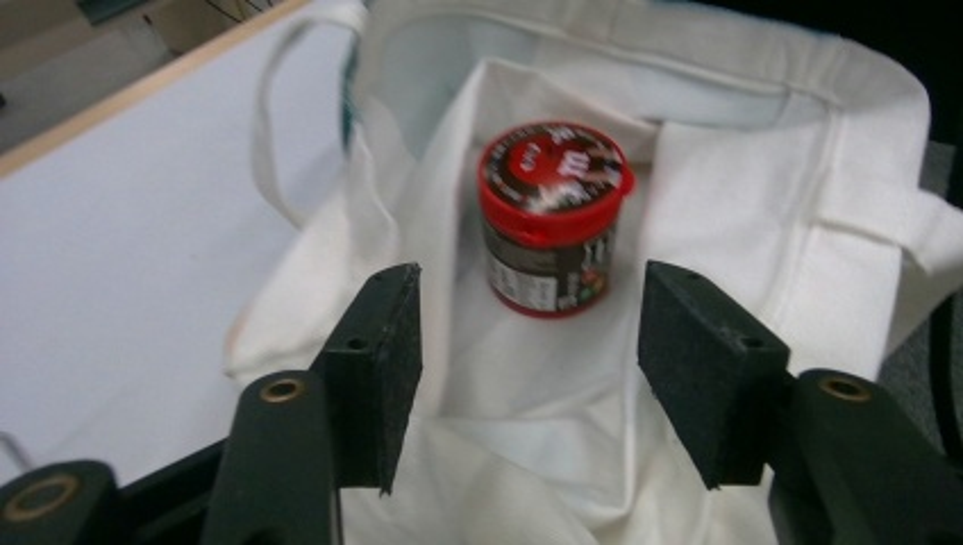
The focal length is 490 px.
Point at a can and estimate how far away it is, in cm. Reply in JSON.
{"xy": [557, 180], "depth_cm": 20.1}
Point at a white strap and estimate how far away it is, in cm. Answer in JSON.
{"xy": [262, 146], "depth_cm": 35.5}
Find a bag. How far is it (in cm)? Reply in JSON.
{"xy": [764, 119], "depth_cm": 24.6}
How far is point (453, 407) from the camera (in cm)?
22.2
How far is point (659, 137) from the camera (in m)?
0.256
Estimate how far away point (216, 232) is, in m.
0.310
